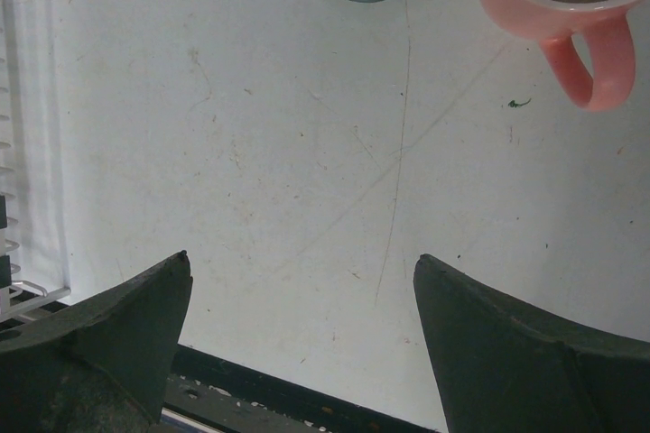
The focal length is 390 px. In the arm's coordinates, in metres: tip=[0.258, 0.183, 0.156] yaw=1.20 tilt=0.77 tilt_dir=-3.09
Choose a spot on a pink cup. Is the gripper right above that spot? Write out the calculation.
Pink cup: pixel (592, 53)
Spot straight below the gripper: (377, 201)
Gap right in the image ≈ 0.099 m
Gap up in the image ≈ 0.079 m
Image right, in the arm's axes = (cos(yaw), sin(yaw)) = (cos(1.20), sin(1.20)) = (0.362, 0.932)
Image up, in the arm's axes = (-sin(yaw), cos(yaw)) = (-0.932, 0.362)
Move = gap right · image right + gap up · image up = 0.099 · (0.362, 0.932) + 0.079 · (-0.932, 0.362) = (-0.038, 0.121) m
Target = tip + move = (0.258, 0.183) + (-0.038, 0.121) = (0.220, 0.304) m
Length of the move = √((-0.038)² + 0.121²) = 0.127 m
Lined up (within 0.02 m)? 0.127 ≥ 0.02, so no
